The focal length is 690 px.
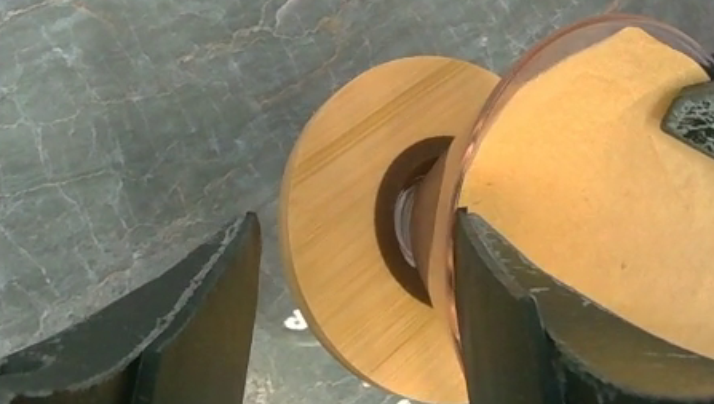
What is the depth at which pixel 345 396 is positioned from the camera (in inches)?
14.49

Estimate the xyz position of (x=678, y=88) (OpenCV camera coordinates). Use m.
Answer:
(0.088, -0.031, 0.186)

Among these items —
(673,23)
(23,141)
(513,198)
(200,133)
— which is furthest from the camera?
(673,23)

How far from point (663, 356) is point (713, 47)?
0.535 meters

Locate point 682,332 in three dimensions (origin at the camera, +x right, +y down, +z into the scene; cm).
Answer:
(9.0, 3.6, 19.3)

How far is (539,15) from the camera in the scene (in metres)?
0.460

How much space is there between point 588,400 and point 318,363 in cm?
31.2

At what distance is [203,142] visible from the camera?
0.355 metres

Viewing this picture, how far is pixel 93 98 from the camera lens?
33.6 centimetres

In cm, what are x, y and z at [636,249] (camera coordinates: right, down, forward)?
(7.3, 1.2, 18.2)

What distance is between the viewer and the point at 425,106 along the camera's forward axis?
0.242 metres

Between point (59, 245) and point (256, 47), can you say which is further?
point (256, 47)

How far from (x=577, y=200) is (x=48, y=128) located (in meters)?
0.257

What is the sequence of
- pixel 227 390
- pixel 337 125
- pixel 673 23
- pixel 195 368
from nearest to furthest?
pixel 195 368 → pixel 227 390 → pixel 337 125 → pixel 673 23

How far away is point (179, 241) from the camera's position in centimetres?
34.4

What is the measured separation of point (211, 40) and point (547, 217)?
0.824ft

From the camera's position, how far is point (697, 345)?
19.6 cm

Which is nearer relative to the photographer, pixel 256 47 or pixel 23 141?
pixel 23 141

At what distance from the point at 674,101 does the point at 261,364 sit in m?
0.240

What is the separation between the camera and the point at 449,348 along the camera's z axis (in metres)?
0.232

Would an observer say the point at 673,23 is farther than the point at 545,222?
Yes

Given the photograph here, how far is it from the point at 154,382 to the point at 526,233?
10.8cm

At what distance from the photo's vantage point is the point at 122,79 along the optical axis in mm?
343
